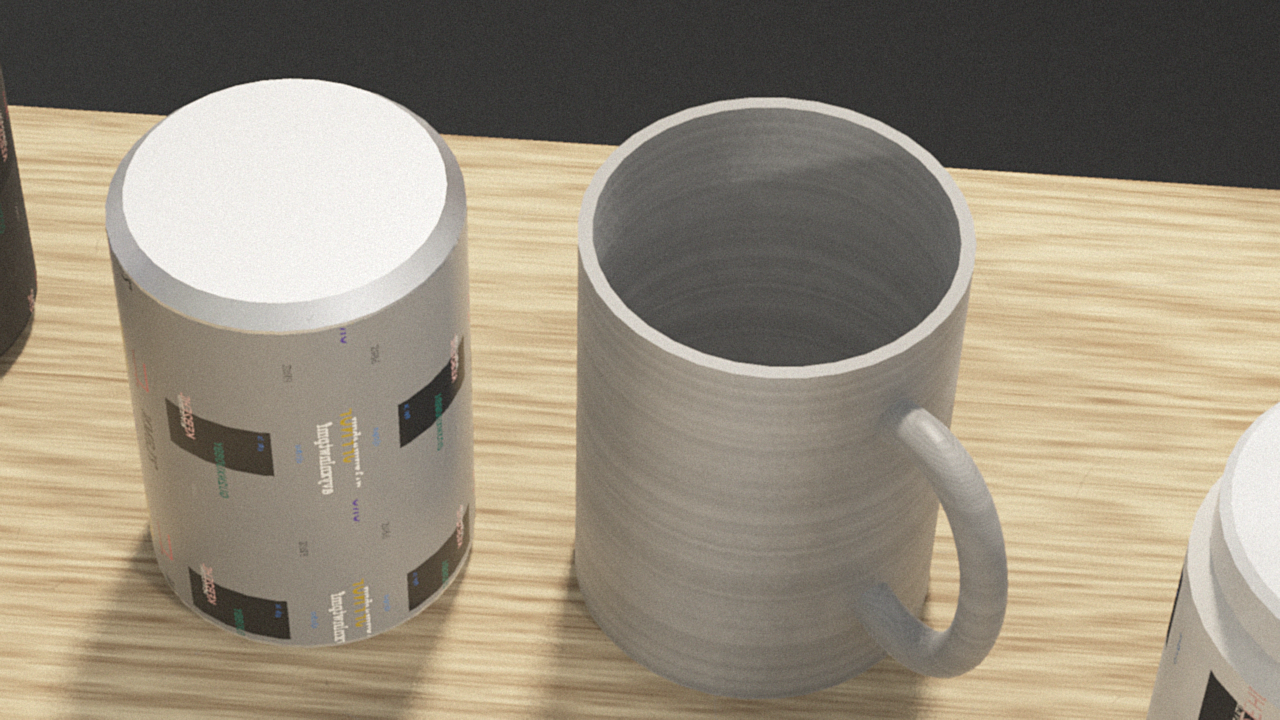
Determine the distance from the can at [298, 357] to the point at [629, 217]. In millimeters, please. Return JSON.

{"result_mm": 86}

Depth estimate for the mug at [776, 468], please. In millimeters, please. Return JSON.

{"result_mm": 618}

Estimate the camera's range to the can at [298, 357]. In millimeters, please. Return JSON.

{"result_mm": 609}

